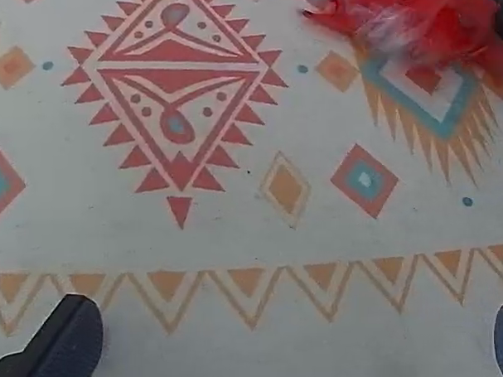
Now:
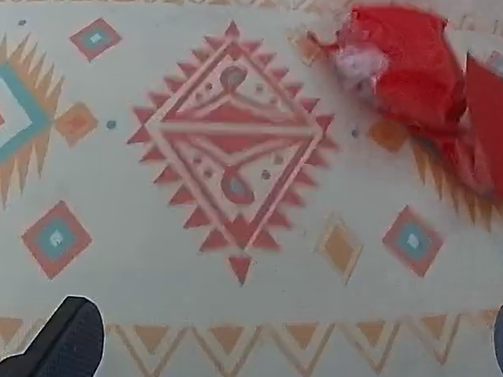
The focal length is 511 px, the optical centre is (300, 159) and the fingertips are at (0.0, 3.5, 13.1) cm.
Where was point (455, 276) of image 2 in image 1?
[410, 217]
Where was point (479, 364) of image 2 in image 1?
[438, 312]
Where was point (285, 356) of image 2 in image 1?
[229, 303]
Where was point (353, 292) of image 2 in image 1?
[301, 234]
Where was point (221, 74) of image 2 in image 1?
[162, 12]
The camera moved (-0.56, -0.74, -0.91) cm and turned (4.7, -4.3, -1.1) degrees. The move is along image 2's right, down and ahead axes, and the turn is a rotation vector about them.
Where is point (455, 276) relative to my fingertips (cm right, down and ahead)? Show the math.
In image 1: (410, 217)
Lens distortion: too large to triangulate
Depth by eye ≈ 16.2 cm
Right of the camera ≈ 5.2 cm
Down from the camera ≈ 3.9 cm
Offset = (right, down, depth) - fingertips = (5.2, 3.9, 16.2) - (0.0, 3.5, 13.1) = (5.2, 0.4, 3.1) cm
Would closing now pinch that exact spot? no
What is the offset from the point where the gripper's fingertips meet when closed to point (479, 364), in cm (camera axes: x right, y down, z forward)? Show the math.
In image 1: (438, 312)
Lens distortion: too large to triangulate
Depth by eye ≈ 14.4 cm
Right of the camera ≈ 5.6 cm
Down from the camera ≈ 6.4 cm
Offset = (right, down, depth) - fingertips = (5.6, 6.4, 14.4) - (0.0, 3.5, 13.1) = (5.6, 2.9, 1.3) cm
Would closing now pinch that exact spot? no
